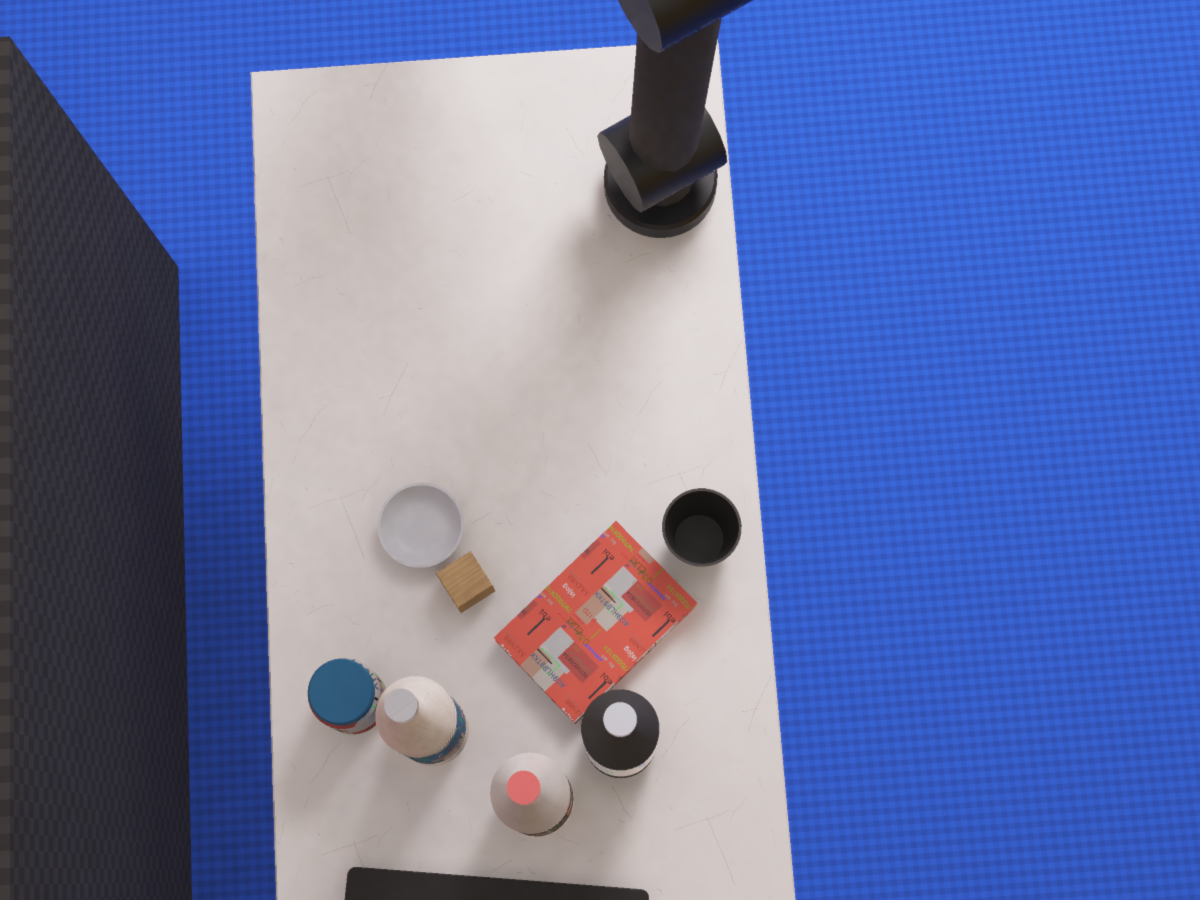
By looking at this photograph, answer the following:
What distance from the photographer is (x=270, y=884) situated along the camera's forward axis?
265.0 cm

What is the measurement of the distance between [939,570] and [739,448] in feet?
2.517

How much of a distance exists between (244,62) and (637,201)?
1.128 metres

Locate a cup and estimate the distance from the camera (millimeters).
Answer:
(701, 527), 2047 millimeters

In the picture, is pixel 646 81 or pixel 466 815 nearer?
pixel 646 81

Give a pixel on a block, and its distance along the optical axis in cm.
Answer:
(465,582), 199.7 cm

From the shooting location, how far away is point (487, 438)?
2076 mm

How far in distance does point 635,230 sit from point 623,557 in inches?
14.72

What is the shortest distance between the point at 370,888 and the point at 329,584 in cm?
32.5

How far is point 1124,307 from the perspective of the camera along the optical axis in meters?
2.819

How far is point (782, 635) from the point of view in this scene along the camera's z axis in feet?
8.917

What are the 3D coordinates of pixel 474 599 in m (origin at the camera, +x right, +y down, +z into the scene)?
(-0.133, 0.159, 2.006)

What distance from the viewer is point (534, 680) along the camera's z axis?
1.992 metres

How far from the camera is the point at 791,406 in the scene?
2792 mm

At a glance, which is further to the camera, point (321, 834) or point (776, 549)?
point (776, 549)

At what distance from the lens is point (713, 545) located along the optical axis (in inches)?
80.43

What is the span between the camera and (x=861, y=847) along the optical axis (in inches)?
104.36

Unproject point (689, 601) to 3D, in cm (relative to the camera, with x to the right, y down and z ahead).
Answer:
(9.5, 16.1, 200.8)
